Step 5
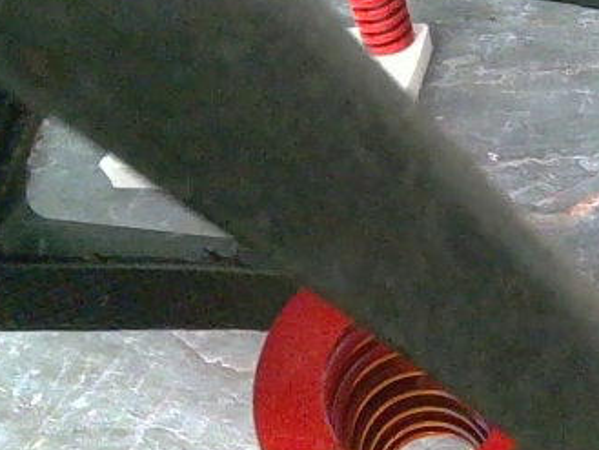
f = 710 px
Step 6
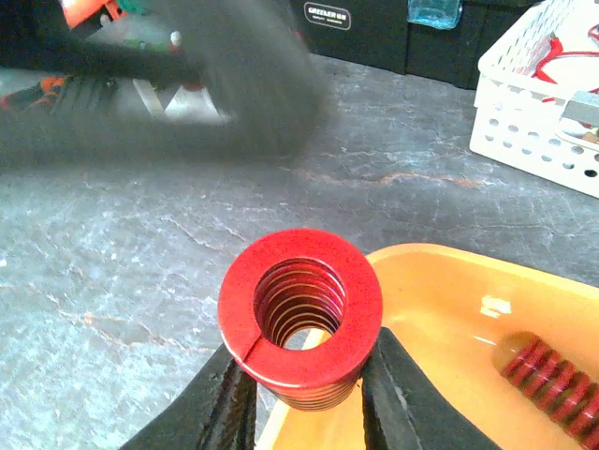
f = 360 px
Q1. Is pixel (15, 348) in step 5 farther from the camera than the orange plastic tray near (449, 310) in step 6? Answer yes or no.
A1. Yes.

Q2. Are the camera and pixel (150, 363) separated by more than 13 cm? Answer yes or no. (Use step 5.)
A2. Yes.

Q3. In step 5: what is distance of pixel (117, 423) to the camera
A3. 28.4 cm.

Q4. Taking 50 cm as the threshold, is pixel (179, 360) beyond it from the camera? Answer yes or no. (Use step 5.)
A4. No.

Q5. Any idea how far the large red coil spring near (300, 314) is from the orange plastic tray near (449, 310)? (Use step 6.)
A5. 14.5 cm.

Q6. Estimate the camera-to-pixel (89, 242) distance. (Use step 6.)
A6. 31.5 cm.

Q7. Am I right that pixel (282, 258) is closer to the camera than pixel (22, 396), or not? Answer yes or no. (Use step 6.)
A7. Yes.

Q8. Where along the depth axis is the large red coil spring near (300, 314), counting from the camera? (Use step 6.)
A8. 10.2 cm.

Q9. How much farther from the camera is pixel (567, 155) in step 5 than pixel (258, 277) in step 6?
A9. 22.4 cm.

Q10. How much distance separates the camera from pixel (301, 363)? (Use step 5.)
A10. 7.8 cm.

